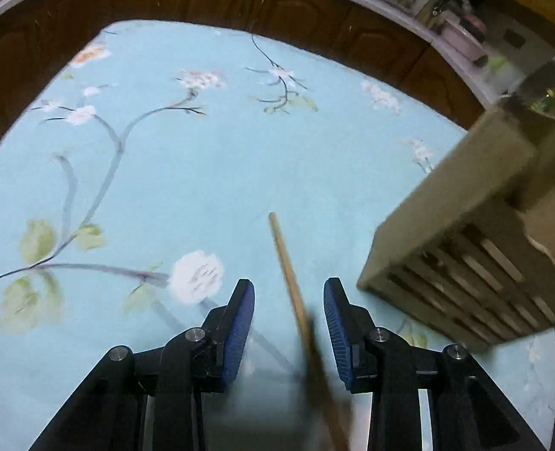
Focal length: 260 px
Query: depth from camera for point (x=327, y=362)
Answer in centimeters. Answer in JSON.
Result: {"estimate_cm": 14.3}
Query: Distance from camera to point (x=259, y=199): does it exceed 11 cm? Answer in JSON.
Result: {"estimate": true}
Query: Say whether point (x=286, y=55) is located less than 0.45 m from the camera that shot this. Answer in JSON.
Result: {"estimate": true}
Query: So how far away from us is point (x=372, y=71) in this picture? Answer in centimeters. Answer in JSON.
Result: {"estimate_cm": 95.6}
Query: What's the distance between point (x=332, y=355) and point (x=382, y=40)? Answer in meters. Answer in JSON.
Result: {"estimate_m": 1.130}
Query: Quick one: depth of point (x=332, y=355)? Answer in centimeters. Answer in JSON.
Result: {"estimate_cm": 14.6}
